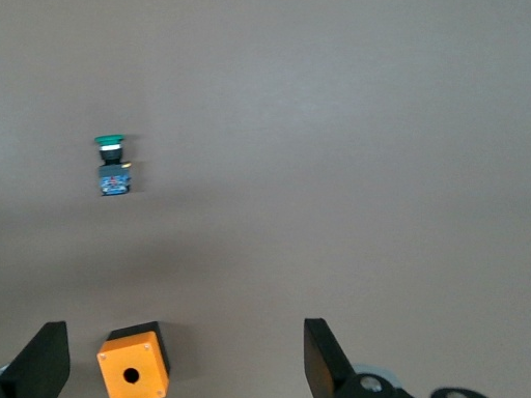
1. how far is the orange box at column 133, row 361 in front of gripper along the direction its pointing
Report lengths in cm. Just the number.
32.4
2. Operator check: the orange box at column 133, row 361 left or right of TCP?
left
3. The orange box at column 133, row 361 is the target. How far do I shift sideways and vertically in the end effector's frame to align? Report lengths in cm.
8.8 to the left, then 20.9 down
